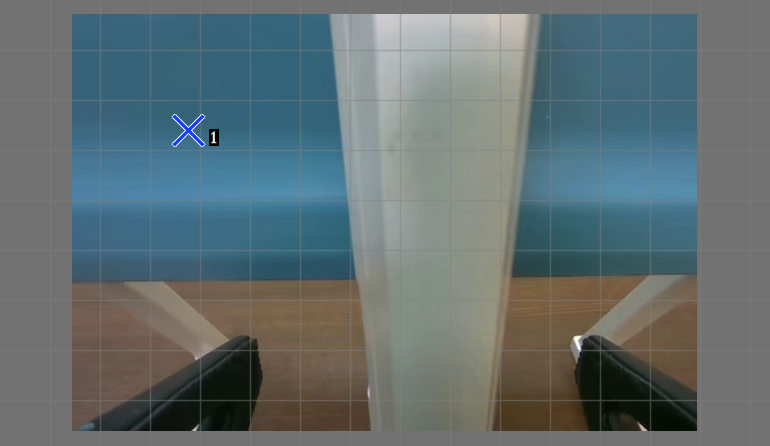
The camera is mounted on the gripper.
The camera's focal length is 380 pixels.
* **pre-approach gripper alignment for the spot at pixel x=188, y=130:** left by 46 mm, up by 55 mm
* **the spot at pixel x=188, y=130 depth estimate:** 74 mm
